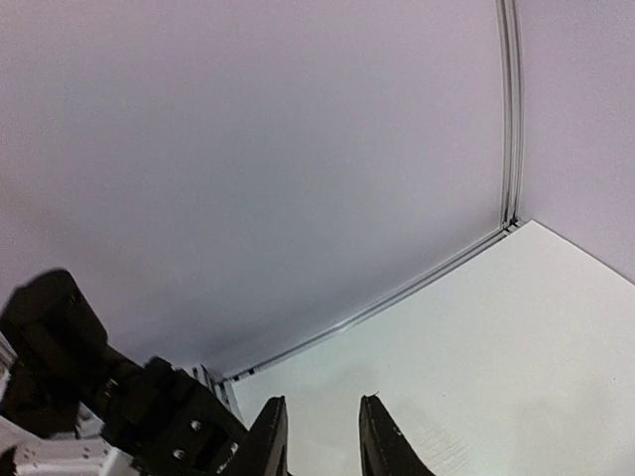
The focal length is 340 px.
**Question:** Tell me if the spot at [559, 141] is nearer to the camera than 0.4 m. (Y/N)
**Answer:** N

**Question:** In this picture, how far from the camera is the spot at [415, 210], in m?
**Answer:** 0.589 m

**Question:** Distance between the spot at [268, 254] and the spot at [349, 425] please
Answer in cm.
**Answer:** 27.8 cm

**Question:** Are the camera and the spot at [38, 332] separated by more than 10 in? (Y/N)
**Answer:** N

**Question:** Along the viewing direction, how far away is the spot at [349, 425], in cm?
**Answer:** 41.5 cm

